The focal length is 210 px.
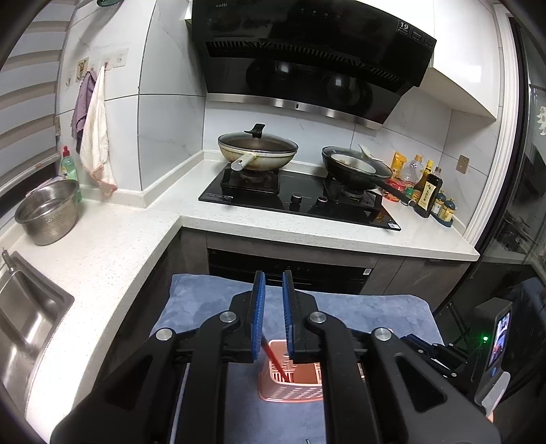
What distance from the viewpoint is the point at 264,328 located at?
0.389 metres

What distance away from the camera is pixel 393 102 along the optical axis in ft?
2.452

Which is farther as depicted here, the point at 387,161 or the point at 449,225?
the point at 387,161

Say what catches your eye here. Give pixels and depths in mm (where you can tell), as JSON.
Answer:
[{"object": "chopstick", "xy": [275, 360]}, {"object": "white L-shaped counter", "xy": [112, 246], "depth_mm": 418}, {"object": "steel bowl", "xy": [47, 214]}, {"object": "sink", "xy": [20, 321]}, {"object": "holder", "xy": [289, 387], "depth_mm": 199}]

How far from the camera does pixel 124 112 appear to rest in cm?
43.3

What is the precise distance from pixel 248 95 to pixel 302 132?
336 mm

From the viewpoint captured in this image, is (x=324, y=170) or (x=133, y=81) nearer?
(x=133, y=81)

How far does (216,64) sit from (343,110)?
62.3 centimetres

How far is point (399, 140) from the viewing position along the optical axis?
0.983 metres

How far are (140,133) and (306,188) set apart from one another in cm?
69.4

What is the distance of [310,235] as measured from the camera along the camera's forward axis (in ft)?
2.017

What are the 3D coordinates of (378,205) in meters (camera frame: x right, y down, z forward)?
(0.446, -0.067, 0.811)

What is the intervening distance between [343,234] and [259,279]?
0.569 metres

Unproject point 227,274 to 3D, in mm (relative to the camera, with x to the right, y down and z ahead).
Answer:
(-166, 190, 734)

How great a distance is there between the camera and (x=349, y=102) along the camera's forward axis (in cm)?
82.1

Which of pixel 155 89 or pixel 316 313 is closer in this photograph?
pixel 316 313

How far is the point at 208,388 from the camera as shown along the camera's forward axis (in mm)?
42

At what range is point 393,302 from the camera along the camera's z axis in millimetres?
479
